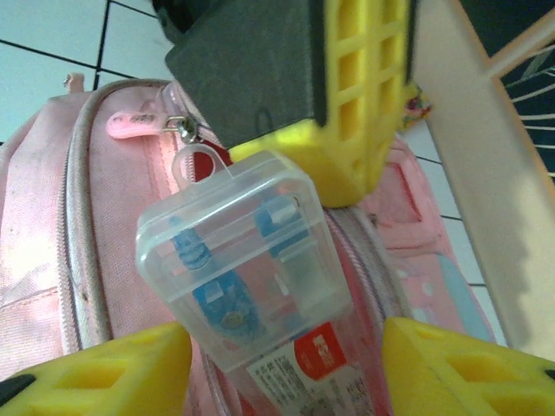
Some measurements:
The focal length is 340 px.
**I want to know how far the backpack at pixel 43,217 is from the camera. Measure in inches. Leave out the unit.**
5.5

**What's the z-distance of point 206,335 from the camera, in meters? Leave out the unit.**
0.084

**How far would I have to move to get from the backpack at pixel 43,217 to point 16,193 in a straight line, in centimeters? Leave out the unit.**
2.3

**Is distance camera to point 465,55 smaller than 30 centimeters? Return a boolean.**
false

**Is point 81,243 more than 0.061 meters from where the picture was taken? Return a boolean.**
true

